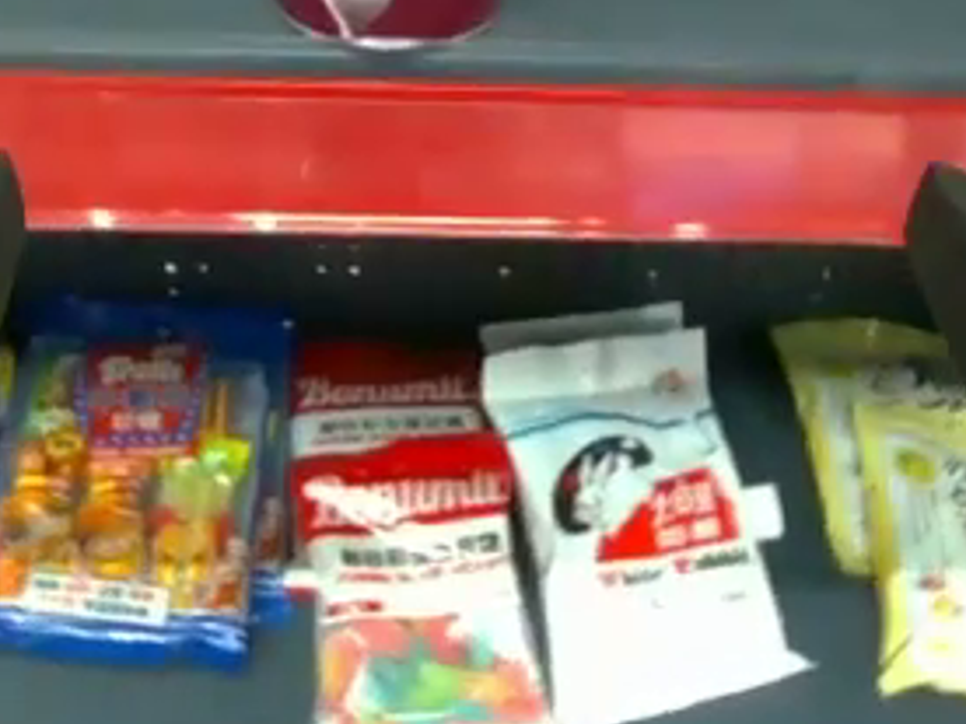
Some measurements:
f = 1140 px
width of the white packet at (663, 631) in scene = 0.12 m.
the white packet at (663, 631) len = 0.21 m.
